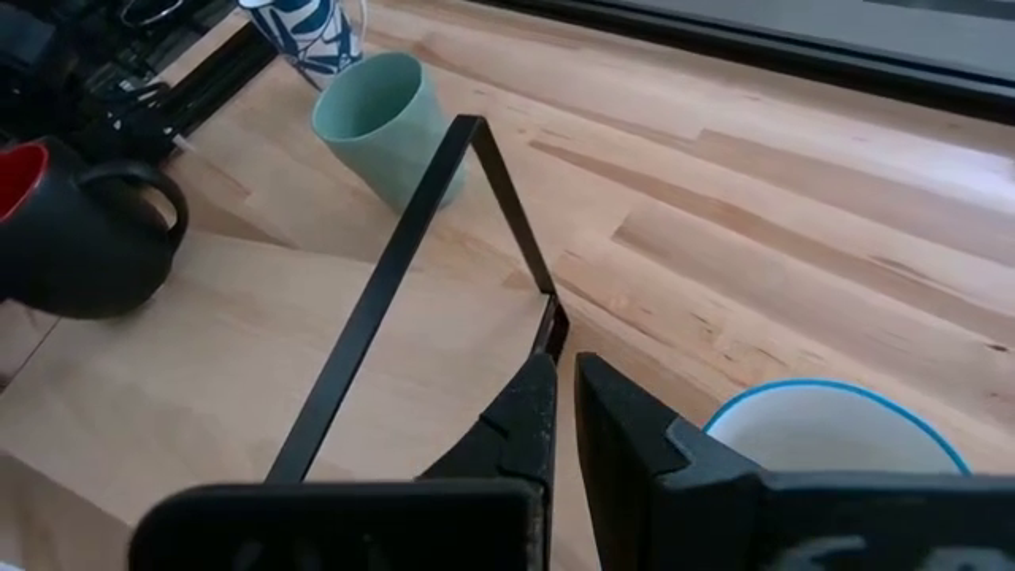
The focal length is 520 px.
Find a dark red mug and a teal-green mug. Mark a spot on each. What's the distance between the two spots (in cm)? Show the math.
Dark red mug: at (89, 243), depth ≈ 33.6 cm
Teal-green mug: at (392, 126), depth ≈ 33.6 cm
Difference across the image ≈ 21.4 cm
Depth difference = 33.6 − 33.6 = 0.0 cm
Straight-line distance = √(difference across the image² + depth difference²) = √(21.4² + 0.0²) = 21.4 cm
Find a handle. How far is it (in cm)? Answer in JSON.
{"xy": [135, 172], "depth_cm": 35.8}
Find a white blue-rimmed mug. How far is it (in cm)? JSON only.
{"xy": [819, 425], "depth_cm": 18.7}
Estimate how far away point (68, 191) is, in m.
0.325
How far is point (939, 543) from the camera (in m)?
0.037
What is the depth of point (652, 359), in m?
0.306
